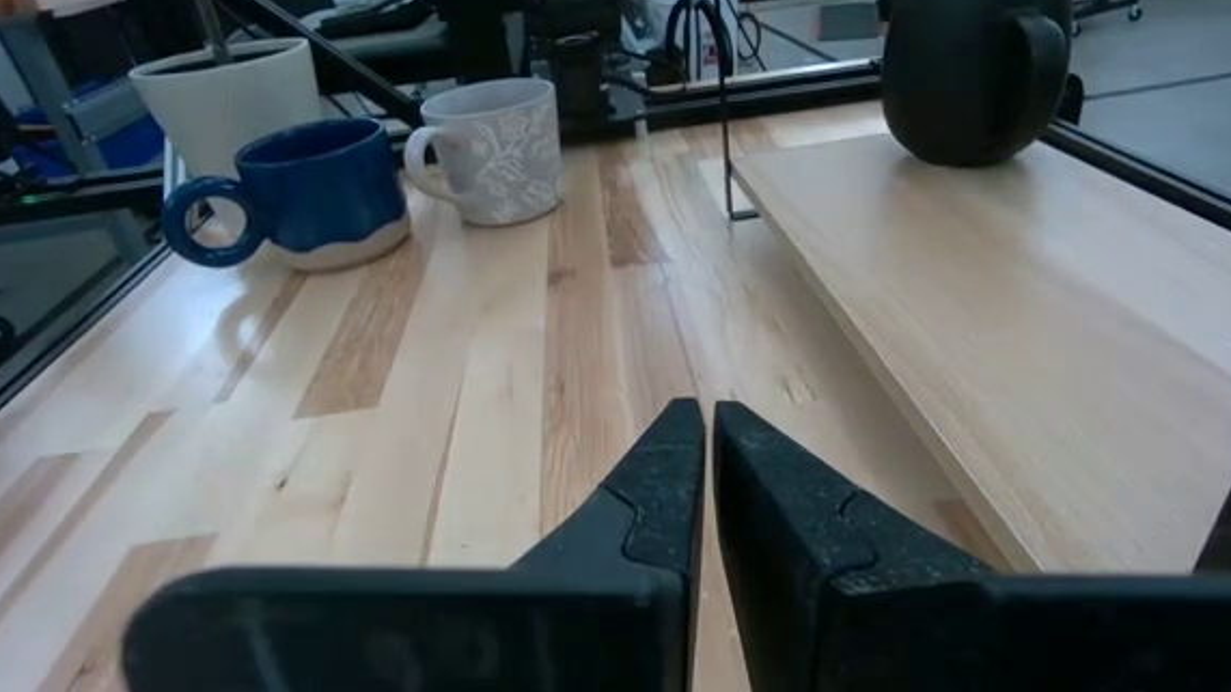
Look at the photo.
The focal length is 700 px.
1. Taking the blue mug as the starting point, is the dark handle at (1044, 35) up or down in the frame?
up
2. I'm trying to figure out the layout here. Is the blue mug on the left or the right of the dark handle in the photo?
left
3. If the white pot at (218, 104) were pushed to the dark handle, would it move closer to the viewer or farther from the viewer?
closer
